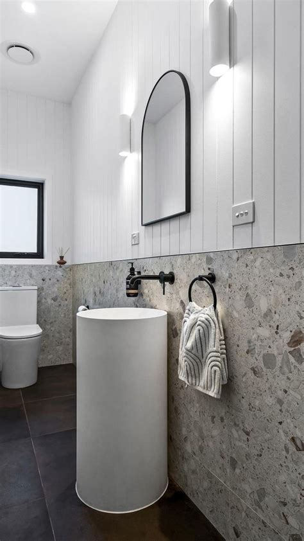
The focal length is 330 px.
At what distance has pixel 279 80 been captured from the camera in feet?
3.21

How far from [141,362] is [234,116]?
1.01 m

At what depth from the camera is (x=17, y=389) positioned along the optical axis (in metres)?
2.77

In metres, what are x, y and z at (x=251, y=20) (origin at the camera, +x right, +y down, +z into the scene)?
(0.33, -0.82, 1.08)

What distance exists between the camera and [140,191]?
1956mm

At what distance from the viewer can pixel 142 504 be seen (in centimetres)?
137

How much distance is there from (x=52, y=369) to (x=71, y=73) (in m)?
2.86

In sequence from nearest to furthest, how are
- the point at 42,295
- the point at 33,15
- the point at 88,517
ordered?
1. the point at 88,517
2. the point at 33,15
3. the point at 42,295

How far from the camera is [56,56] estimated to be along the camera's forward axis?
2811mm

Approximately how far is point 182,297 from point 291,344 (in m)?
0.61

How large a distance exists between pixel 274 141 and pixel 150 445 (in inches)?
49.4

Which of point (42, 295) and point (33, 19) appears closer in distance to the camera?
point (33, 19)

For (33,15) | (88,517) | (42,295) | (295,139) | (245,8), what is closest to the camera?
(295,139)

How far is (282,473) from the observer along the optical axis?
0.98 metres

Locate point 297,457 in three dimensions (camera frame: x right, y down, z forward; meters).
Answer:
(0.41, 0.53, 0.93)

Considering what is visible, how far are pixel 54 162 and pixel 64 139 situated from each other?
28cm

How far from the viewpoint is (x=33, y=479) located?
1.57m

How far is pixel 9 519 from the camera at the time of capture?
1322 mm

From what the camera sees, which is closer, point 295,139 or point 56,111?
point 295,139

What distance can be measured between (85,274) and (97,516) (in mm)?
1993

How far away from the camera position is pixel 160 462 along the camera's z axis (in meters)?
1.44

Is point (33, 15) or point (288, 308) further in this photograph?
point (33, 15)

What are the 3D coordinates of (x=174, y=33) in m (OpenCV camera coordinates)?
(0.11, -1.12, 1.56)
